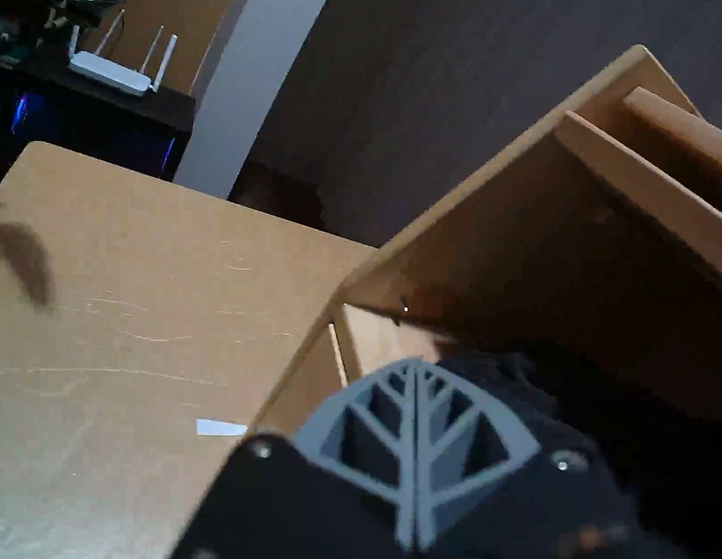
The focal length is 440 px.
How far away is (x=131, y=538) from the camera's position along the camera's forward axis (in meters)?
0.269

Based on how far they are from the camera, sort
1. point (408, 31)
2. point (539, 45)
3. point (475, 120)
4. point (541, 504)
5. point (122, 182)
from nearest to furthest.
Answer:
point (541, 504) → point (122, 182) → point (539, 45) → point (475, 120) → point (408, 31)

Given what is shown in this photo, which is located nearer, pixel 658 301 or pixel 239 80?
pixel 658 301

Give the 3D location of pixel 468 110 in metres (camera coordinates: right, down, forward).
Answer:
(0.395, -0.637, 1.562)

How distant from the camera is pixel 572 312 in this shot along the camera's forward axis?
354 millimetres

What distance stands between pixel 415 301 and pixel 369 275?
0.043 meters

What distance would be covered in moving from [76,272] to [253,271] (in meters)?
0.190

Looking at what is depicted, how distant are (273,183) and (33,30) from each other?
1486 mm

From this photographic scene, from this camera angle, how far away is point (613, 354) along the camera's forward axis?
41.6cm

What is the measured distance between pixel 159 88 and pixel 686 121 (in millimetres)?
1346

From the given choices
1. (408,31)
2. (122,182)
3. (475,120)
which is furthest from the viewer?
(408,31)

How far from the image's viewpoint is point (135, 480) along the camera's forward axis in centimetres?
29.9

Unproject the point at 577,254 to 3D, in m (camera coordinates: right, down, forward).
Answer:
(0.158, -0.017, 0.304)

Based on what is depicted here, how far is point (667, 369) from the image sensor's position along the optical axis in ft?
1.267

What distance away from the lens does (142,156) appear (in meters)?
1.145

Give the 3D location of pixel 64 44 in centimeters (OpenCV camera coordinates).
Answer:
(-83.8, -63.6, 110.3)

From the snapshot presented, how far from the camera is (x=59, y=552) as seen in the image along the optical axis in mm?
238

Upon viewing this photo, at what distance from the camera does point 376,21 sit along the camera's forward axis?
2136mm

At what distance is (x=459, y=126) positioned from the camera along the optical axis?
1595 mm

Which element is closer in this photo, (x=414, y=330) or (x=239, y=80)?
(x=414, y=330)

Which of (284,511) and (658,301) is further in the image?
(658,301)

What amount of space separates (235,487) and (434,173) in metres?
1.671

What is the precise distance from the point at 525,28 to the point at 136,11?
1.553 m
